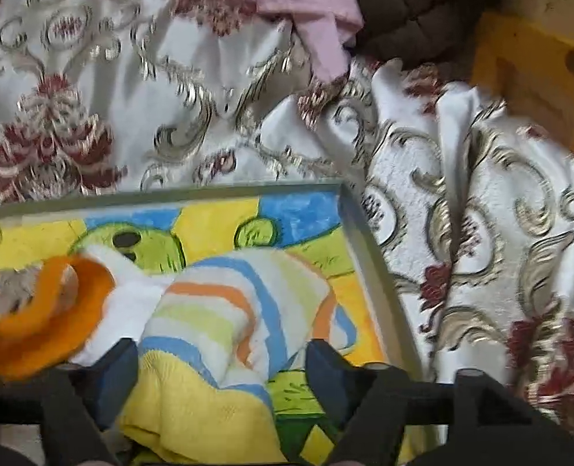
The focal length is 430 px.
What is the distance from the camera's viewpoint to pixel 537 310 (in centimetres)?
23.7

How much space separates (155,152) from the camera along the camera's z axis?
1.369ft

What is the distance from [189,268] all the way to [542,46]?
0.423 meters

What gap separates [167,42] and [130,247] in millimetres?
239

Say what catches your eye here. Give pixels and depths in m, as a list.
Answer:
- orange sock (54, 322): 0.211 m

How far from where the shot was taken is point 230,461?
16.1 cm

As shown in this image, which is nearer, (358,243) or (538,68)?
(358,243)

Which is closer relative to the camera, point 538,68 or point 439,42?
point 538,68

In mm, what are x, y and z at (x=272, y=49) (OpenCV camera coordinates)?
(-11, -214, 472)

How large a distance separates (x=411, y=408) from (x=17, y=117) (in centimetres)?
46.1

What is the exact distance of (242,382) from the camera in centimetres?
18.5

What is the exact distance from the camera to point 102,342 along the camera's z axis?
212mm

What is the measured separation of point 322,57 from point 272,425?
45.3 cm

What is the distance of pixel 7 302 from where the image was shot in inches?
9.16

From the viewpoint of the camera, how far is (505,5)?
1.410 ft

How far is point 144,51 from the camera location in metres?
0.414

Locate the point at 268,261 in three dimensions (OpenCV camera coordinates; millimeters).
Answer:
(-10, 16, 249)

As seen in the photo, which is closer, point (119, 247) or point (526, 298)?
point (526, 298)
